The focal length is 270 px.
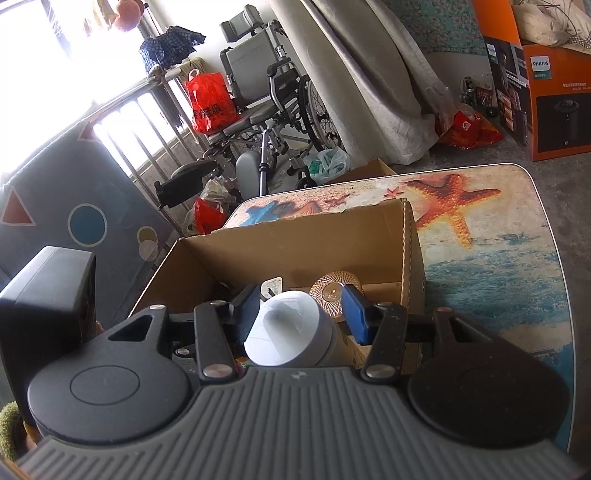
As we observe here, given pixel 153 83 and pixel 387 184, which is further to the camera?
pixel 153 83

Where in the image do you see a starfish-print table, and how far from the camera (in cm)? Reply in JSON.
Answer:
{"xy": [480, 229], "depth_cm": 29.4}

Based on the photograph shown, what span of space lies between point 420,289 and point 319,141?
1.34 m

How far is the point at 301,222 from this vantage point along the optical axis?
279 millimetres

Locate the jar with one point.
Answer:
(284,332)

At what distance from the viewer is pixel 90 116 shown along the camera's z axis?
3.655 ft

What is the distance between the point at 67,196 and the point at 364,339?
1.48 m

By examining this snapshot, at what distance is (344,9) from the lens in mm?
820

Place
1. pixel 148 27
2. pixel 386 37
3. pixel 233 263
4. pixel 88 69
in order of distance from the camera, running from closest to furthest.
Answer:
pixel 233 263 < pixel 386 37 < pixel 88 69 < pixel 148 27

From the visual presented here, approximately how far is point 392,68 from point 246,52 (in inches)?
38.29

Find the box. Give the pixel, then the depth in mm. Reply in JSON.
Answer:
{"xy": [295, 239], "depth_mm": 299}

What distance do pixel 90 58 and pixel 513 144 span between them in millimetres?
2632

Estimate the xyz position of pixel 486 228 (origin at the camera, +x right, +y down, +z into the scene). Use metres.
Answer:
(0.236, 0.004, 0.290)

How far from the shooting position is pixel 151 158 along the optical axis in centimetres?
149.5

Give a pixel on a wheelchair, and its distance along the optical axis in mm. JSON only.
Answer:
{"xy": [265, 110], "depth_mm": 1214}

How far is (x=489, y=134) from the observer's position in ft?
3.59

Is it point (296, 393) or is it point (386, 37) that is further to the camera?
point (386, 37)

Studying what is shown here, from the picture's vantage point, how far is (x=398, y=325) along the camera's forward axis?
0.253 ft

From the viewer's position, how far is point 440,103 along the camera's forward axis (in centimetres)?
114.2

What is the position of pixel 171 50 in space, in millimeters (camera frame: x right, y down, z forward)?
(-688, -939, 1145)

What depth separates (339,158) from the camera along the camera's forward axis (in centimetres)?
127.2
